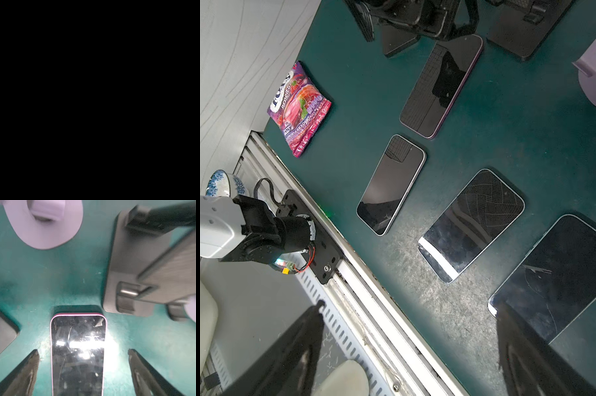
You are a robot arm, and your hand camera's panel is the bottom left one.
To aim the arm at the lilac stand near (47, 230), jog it 3.9 cm to the left and 9.2 cm up.
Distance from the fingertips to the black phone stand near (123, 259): 11.0 cm.
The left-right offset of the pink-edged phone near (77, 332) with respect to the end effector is 0.6 cm to the left.
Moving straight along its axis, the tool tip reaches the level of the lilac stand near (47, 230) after 8.1 cm.
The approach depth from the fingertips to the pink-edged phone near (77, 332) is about 4.5 cm.
